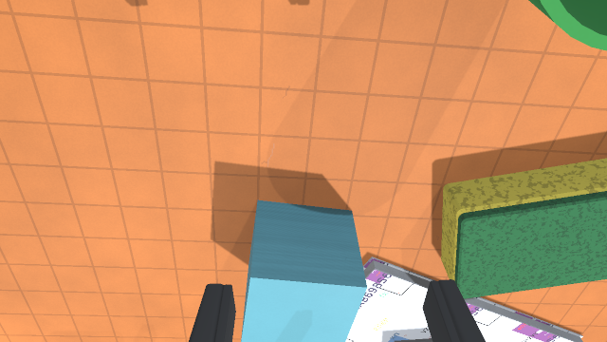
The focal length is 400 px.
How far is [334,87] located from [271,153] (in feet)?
0.155

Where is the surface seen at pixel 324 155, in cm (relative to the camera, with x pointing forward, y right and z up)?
(21.0, 1.1, 0.8)

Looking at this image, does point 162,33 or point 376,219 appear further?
point 376,219

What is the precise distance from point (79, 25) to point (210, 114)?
6.5cm

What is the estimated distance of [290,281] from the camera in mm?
184

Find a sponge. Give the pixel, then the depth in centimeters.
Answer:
(526, 229), 20.3 centimeters

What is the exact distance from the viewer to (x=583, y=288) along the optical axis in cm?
28.2

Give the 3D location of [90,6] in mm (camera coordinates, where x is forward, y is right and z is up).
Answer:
(164, -87, 67)

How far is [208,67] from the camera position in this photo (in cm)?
18.1

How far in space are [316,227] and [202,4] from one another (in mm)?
121

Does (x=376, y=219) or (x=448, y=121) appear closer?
(x=448, y=121)

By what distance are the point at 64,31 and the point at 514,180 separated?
0.741 ft

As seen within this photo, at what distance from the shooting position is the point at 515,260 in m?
0.216

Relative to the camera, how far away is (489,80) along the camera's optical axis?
0.620 ft

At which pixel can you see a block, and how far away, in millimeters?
(303, 275), 188 millimeters

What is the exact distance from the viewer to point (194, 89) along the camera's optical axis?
187 mm

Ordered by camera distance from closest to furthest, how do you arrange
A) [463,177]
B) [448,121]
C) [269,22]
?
[269,22]
[448,121]
[463,177]

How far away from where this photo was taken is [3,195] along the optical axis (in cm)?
21.8

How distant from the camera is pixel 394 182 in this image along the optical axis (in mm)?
222
